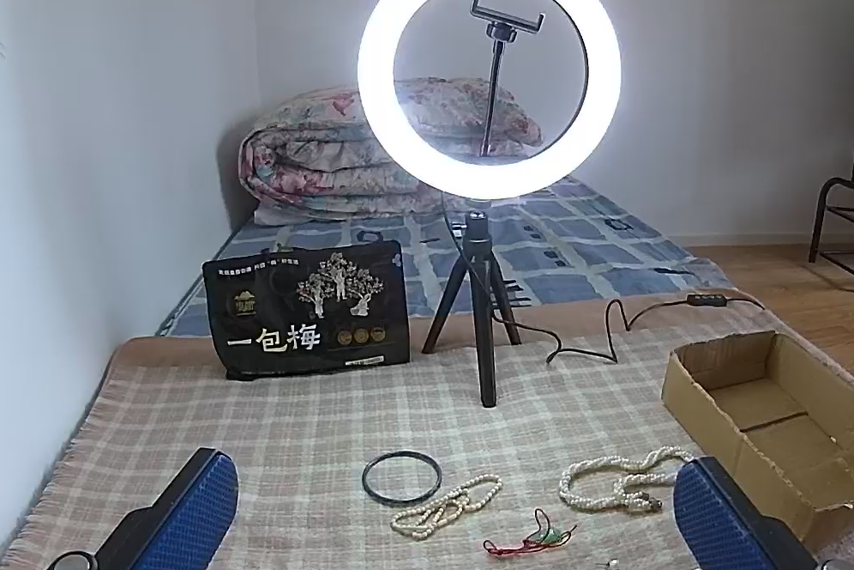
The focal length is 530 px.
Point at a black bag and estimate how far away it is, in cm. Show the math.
Location: (288, 312)
Edge pixels: (300, 249), (313, 372)
Apparent size = sqrt((313 - 300)^2 + (372 - 249)^2) = 124 px
Physical size: about 14.5 cm
Depth = focal length * physical size / apparent size = 530 * 14.5 / 124 = 62.0 cm
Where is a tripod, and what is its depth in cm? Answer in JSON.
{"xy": [474, 263], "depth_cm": 56.6}
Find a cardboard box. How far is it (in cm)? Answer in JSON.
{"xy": [817, 452], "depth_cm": 42.8}
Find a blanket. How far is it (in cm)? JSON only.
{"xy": [312, 158], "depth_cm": 118.5}
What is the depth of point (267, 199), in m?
1.199
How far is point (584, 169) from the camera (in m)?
1.812
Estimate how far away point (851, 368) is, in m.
1.122
